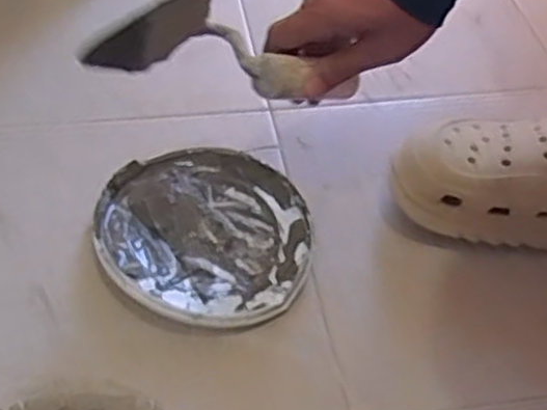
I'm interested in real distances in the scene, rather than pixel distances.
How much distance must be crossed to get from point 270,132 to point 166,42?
17.8cm

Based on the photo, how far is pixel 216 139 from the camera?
0.65m

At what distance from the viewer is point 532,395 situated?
1.726ft

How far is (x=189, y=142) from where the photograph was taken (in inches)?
25.43

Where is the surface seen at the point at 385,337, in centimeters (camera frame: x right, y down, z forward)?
(8.1, 9.6, 54.5)

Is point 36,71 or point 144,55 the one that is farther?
point 36,71

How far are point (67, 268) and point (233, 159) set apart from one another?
163 mm

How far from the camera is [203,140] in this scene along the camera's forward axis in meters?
0.65

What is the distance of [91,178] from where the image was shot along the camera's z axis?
0.60 meters

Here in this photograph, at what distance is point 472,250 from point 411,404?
0.479 ft

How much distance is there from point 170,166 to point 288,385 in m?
0.21

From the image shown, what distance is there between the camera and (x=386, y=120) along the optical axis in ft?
2.24

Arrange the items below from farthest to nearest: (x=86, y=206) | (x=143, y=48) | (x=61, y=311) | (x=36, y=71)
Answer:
(x=36, y=71) > (x=86, y=206) > (x=61, y=311) > (x=143, y=48)

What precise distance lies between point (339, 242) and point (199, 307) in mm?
128

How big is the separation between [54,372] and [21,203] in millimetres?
145

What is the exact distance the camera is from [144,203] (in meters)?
0.58

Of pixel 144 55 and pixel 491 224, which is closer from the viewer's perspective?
pixel 144 55

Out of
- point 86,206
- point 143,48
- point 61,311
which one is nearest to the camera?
point 143,48

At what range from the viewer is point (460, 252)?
0.60 metres

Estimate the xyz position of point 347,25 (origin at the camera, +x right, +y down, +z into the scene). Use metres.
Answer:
(0.050, -0.122, 0.496)

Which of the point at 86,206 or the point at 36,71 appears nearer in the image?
the point at 86,206

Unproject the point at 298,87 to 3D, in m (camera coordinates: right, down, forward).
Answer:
(0.017, -0.083, 0.518)

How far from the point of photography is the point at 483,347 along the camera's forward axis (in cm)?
55.2
